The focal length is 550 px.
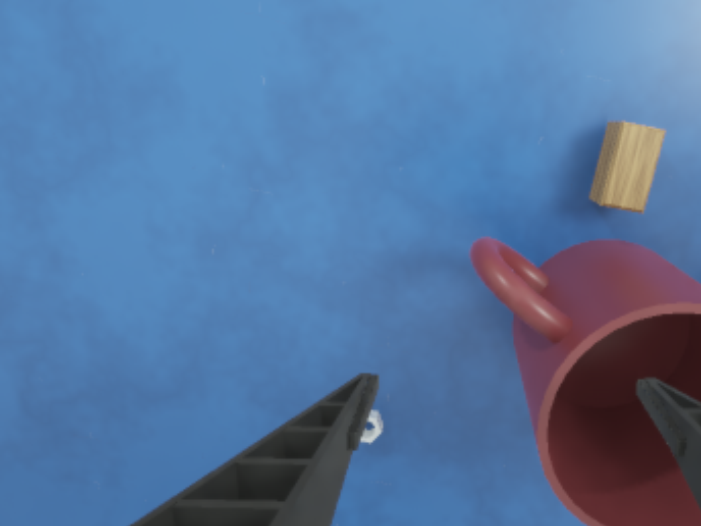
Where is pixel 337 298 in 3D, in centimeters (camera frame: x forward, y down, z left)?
(25.4, 1.5, 0.3)

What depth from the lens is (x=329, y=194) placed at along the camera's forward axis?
0.795ft

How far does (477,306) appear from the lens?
0.242 metres

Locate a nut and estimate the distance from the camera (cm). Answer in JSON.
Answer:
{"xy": [375, 431], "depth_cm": 26.0}

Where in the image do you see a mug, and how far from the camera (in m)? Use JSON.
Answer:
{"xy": [600, 390], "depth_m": 0.236}

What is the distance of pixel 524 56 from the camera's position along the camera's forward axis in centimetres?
21.0

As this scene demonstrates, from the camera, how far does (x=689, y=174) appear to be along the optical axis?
0.680 ft

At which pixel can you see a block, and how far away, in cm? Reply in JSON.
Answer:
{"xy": [626, 166], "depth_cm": 19.2}

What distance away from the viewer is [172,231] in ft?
0.856

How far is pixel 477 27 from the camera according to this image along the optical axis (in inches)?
8.33

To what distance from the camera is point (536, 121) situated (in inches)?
8.49

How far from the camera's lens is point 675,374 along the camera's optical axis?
0.224 metres
